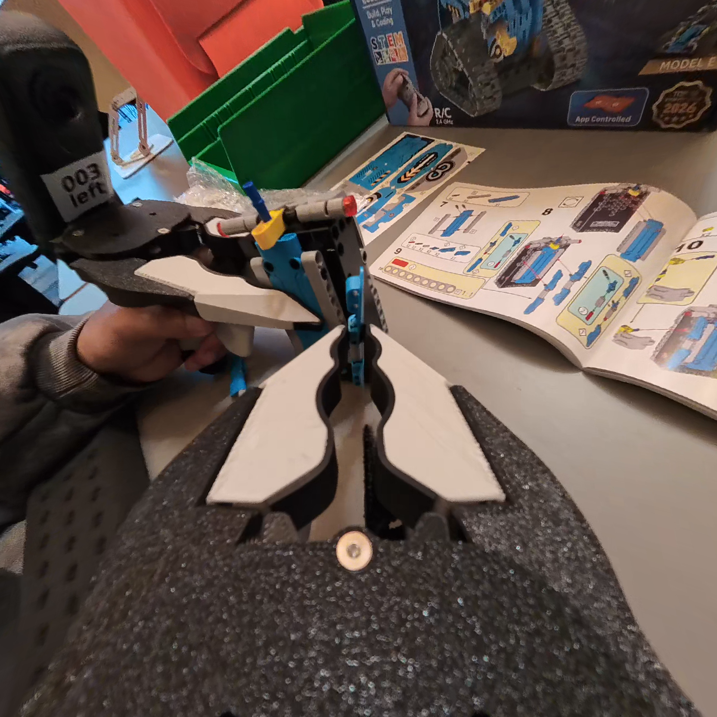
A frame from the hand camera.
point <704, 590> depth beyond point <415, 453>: 41 millimetres.
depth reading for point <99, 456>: 244 millimetres.
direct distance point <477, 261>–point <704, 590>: 198 millimetres.
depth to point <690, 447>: 136 millimetres.
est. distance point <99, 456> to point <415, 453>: 288 millimetres.
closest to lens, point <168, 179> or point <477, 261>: Point <477, 261>.
